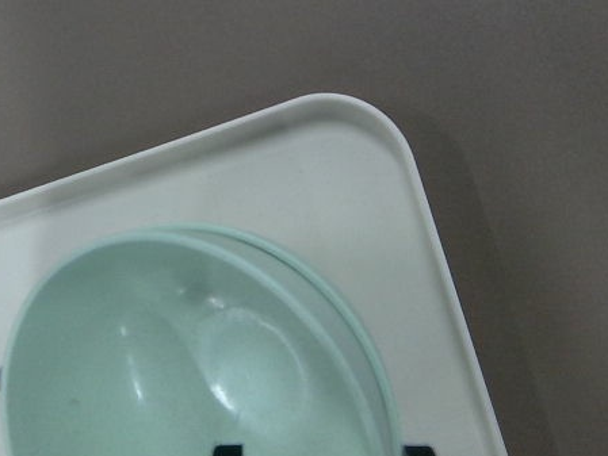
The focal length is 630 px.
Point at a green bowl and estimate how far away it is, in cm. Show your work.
Position in the image: (178, 343)
Endpoints: (8, 345), (373, 345)
Size in the image = 373 - 8 = 365 px
True size ≈ 12.9 cm
Depth = focal length * true size / size in the image = 630 * 12.9 / 365 = 22.3 cm
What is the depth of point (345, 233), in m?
0.245
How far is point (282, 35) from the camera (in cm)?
25.4
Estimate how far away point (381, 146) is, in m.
0.241
